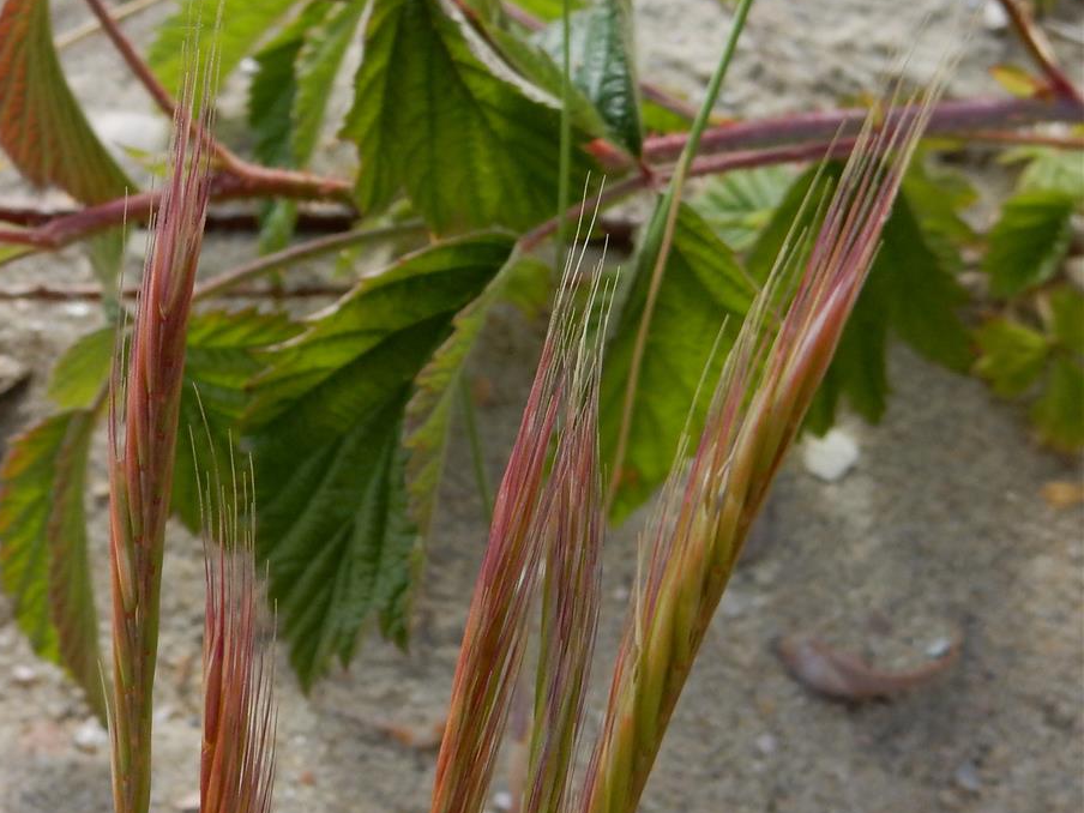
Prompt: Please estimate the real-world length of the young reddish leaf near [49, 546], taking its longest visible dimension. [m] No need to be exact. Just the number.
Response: 0.03

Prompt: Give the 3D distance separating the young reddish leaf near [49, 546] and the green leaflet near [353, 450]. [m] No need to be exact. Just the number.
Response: 0.03

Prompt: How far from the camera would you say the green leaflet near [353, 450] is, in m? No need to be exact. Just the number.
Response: 0.20

